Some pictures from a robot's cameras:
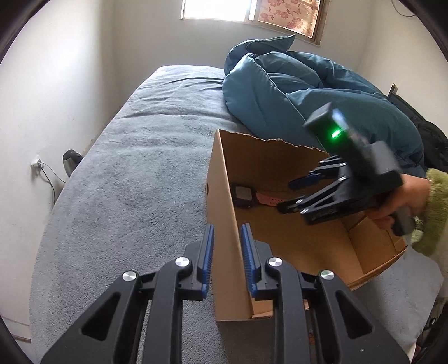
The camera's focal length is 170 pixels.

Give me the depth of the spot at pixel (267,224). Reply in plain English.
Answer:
The spot at pixel (267,224) is at a depth of 26.3 cm.
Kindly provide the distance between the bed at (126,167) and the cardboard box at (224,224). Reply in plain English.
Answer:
The estimated distance from the cardboard box at (224,224) to the bed at (126,167) is 24.3 cm.
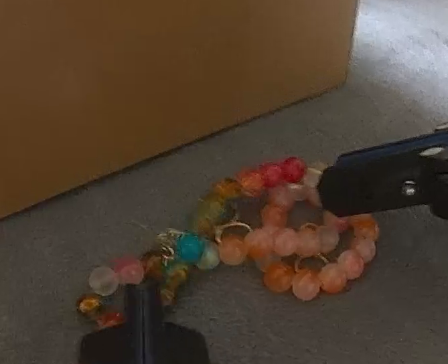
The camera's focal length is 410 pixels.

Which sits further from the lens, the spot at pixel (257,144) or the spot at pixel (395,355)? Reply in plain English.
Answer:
Between the spot at pixel (395,355) and the spot at pixel (257,144), the more distant from the lens is the spot at pixel (257,144).
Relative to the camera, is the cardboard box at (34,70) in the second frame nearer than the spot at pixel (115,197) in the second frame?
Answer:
Yes
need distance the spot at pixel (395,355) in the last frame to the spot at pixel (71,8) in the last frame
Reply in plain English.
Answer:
A string stretched from the spot at pixel (395,355) in the last frame to the spot at pixel (71,8) in the last frame would measure 13.9 cm.
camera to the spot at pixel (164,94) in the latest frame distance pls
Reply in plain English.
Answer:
By my estimate, the spot at pixel (164,94) in the latest frame is 14.9 cm from the camera.
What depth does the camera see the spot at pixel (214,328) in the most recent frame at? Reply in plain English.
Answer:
The camera is separated from the spot at pixel (214,328) in the most recent frame by 11.6 cm.
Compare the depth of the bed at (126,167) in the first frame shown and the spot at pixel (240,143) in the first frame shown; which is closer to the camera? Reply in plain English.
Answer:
Of the bed at (126,167) in the first frame shown and the spot at pixel (240,143) in the first frame shown, the shallower in depth is the spot at pixel (240,143) in the first frame shown.
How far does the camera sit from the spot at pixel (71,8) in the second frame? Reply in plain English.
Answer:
The estimated depth of the spot at pixel (71,8) in the second frame from the camera is 10.7 cm.
